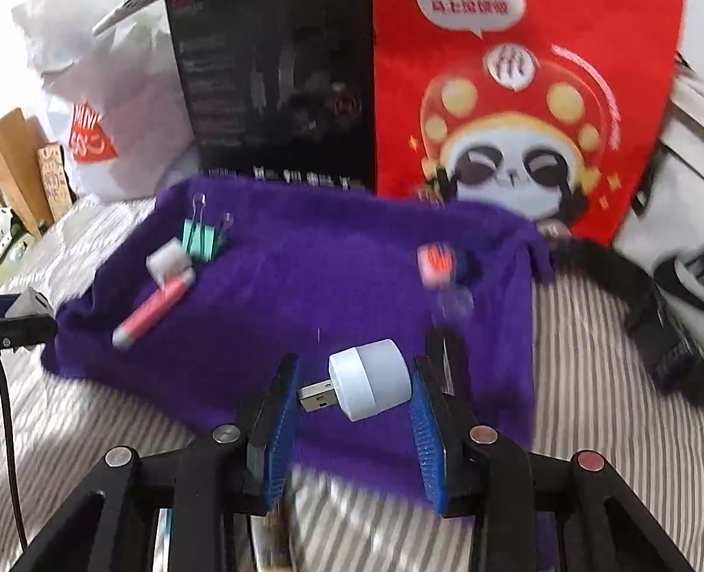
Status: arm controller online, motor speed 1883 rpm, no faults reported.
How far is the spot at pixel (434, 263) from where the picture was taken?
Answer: 10.2 inches
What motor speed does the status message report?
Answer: The reported motor speed is 1883 rpm.
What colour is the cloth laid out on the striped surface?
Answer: Purple.
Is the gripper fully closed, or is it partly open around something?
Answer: The gripper is partly open, with its fingers closed around an object.
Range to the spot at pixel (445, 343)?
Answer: 8.8 inches
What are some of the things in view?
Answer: USB light, purple cloth, green binder clip, red panda-print bag, white plastic bag, black strap
